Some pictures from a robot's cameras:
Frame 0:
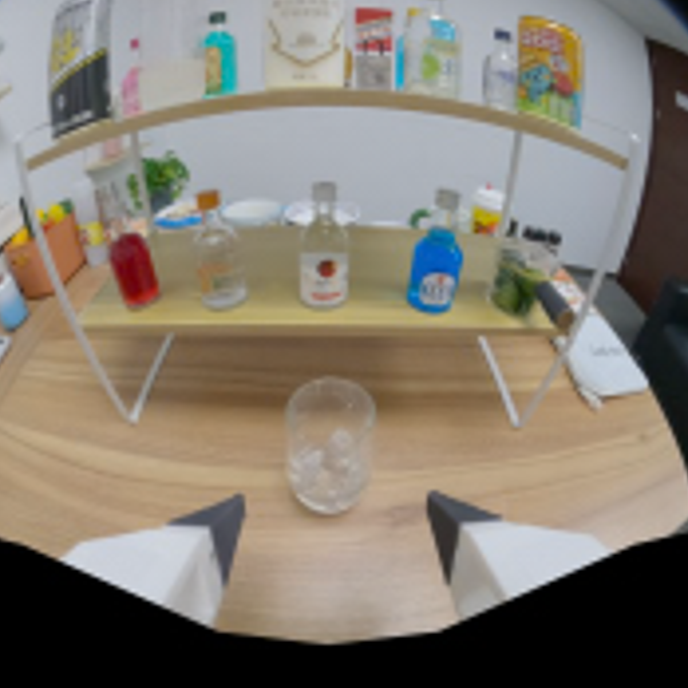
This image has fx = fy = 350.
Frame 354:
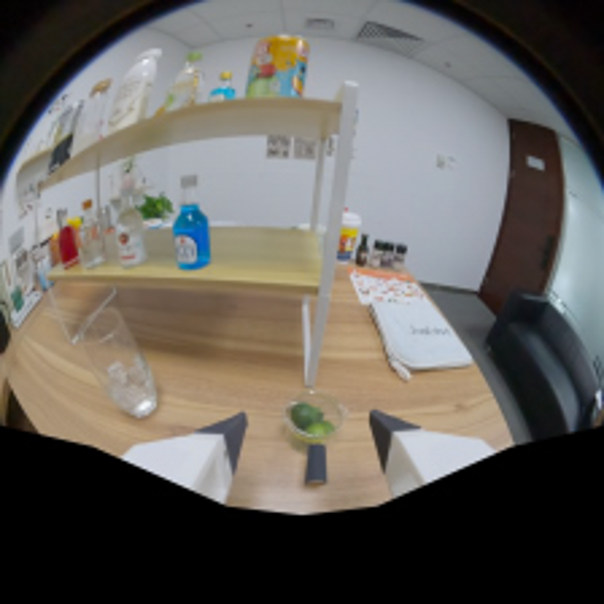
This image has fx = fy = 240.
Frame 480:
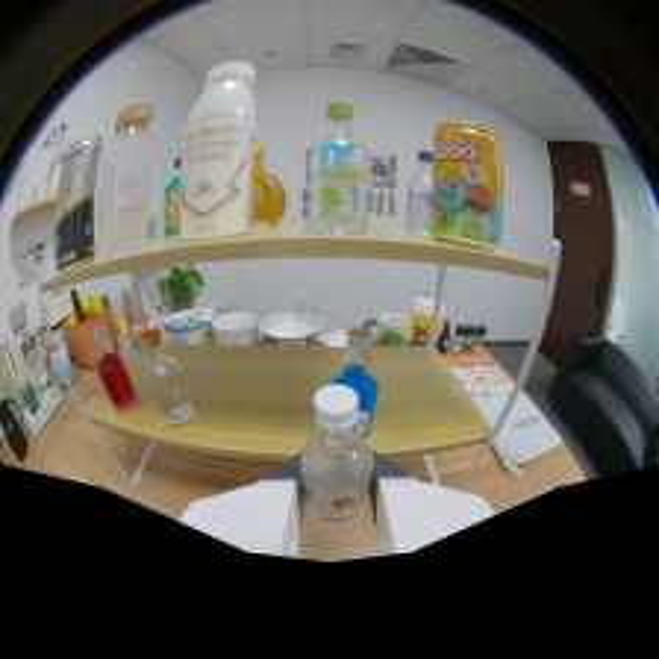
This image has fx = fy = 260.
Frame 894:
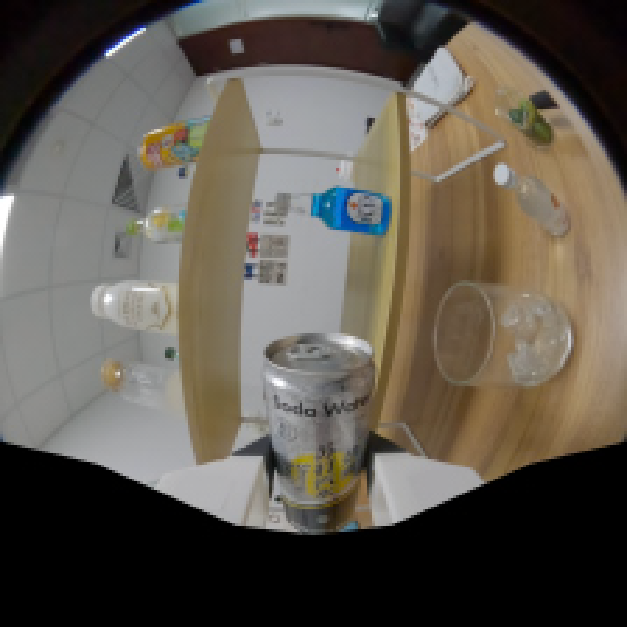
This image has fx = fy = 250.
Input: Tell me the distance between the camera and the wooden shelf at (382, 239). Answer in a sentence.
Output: As far as I can tell, the wooden shelf at (382, 239) is 8.4 inches from the camera.
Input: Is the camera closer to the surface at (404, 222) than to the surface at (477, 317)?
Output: no
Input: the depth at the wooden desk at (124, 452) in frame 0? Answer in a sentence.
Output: As far as I can tell, the wooden desk at (124, 452) in frame 0 is 13.0 inches from the camera.
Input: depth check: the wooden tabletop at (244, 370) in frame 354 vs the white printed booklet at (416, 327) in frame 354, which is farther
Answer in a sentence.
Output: Of the wooden tabletop at (244, 370) in frame 354 and the white printed booklet at (416, 327) in frame 354, the one farther from the camera is the white printed booklet.
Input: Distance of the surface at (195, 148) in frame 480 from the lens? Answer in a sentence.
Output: The z-distance from the camera to the surface at (195, 148) in frame 480 is 4.4 inches.
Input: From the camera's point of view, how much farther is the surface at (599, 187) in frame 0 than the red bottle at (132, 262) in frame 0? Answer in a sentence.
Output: The distance from the camera to the surface at (599, 187) in frame 0 exceeds that to the red bottle at (132, 262) in frame 0 by 61.4 inches.
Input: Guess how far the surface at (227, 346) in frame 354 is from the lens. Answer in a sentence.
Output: The surface at (227, 346) in frame 354 appears at a camera distance of 14.3 inches.
